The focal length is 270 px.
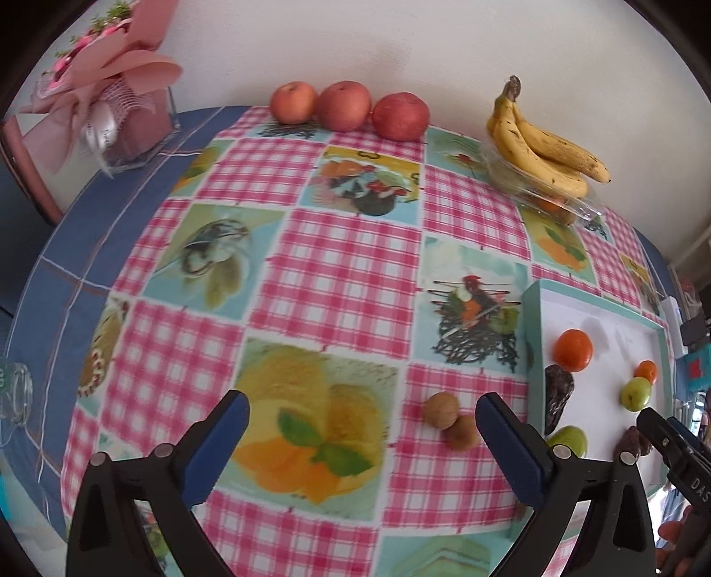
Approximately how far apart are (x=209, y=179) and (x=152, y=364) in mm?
212

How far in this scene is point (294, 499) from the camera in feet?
0.48

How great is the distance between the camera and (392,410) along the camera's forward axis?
180 mm

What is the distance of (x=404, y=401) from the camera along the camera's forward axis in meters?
0.18

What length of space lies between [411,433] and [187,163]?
0.40 metres

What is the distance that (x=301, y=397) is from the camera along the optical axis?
17.7 cm

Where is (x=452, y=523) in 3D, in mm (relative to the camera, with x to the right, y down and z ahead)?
(67, 153, 146)

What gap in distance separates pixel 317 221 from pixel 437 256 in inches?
4.48

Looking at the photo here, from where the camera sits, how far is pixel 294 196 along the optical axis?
0.808 feet

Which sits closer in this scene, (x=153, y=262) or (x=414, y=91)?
(x=153, y=262)

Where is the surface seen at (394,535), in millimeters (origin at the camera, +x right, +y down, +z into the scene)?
(24, 154, 140)

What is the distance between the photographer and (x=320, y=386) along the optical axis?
0.596ft

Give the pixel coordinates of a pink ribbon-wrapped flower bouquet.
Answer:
[102, 67]

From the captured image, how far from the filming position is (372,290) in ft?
0.71

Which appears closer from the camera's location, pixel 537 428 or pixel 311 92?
pixel 537 428

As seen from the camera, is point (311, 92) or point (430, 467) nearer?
point (430, 467)

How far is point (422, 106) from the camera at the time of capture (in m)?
0.28
